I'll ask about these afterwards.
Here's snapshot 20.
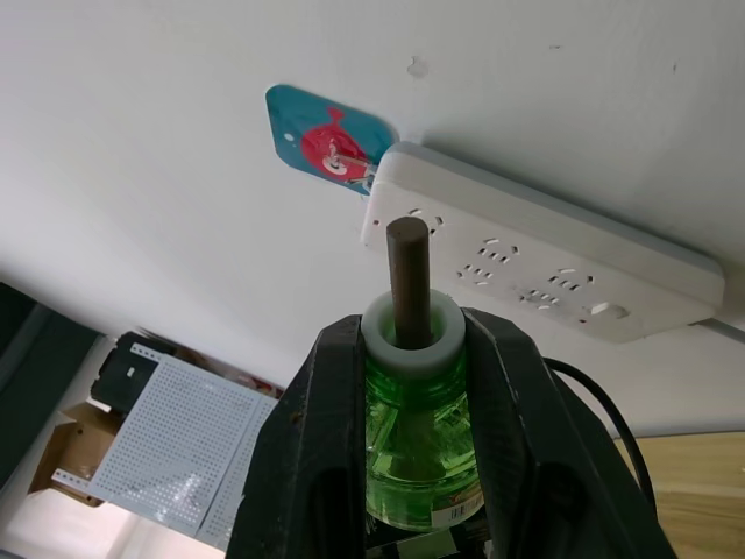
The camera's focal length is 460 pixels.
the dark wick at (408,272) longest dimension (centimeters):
2.5
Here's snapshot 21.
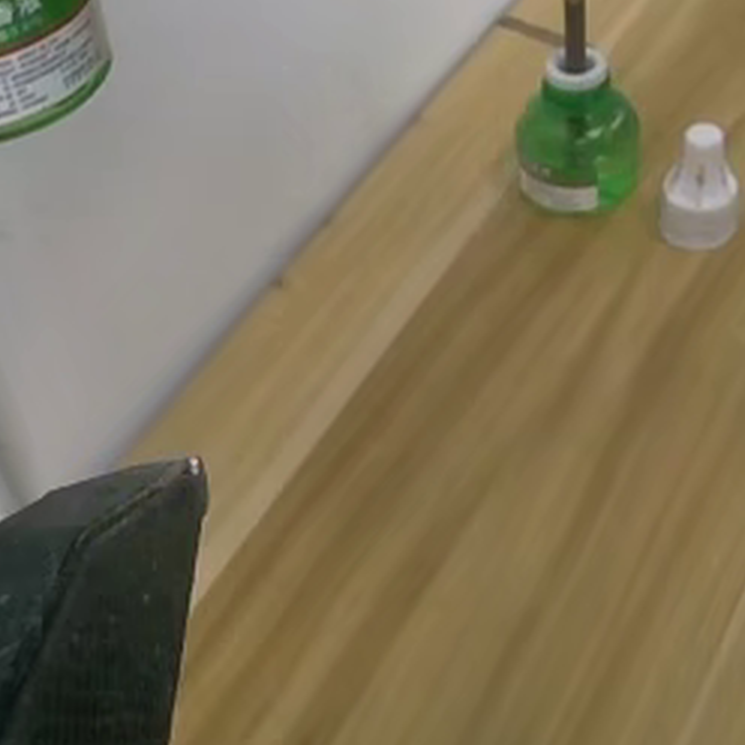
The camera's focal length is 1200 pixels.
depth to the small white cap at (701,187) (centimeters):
40.7
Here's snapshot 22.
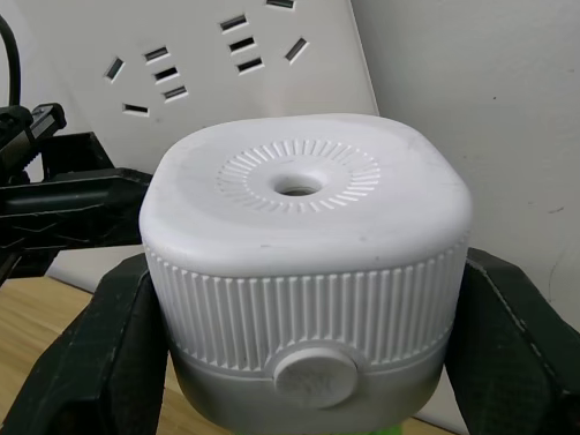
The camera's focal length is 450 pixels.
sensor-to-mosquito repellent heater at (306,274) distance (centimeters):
6.3
